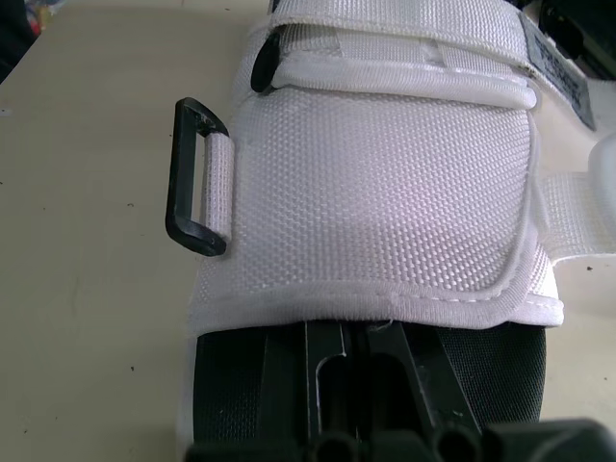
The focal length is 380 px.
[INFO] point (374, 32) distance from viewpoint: 9.2 cm.
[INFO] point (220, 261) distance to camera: 8.0 cm.
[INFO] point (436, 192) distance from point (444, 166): 0.8 cm.
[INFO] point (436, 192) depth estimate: 7.6 cm.
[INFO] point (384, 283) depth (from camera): 6.8 cm.
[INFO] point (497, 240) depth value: 7.7 cm.
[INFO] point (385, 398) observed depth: 6.3 cm.
